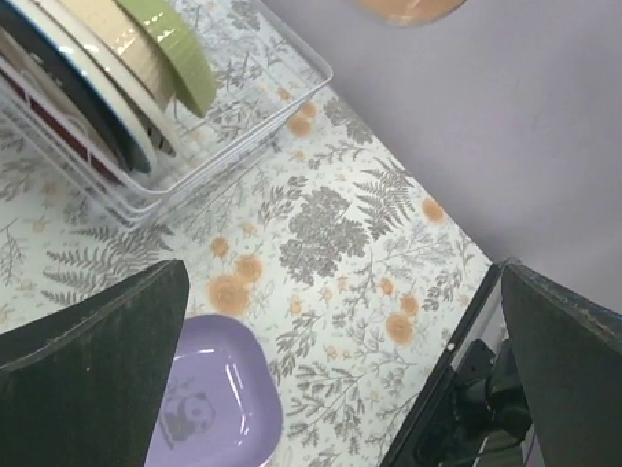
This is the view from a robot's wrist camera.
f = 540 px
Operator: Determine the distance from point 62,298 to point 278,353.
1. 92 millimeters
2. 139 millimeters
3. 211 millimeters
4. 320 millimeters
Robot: 3.
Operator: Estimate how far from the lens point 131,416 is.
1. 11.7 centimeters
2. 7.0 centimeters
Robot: 1.
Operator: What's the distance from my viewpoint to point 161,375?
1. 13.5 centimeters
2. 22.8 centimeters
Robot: 1.
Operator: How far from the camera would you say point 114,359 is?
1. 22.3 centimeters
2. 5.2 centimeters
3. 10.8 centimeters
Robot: 3.
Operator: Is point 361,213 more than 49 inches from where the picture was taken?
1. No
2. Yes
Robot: 1.
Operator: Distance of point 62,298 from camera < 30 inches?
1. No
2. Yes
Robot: 2.
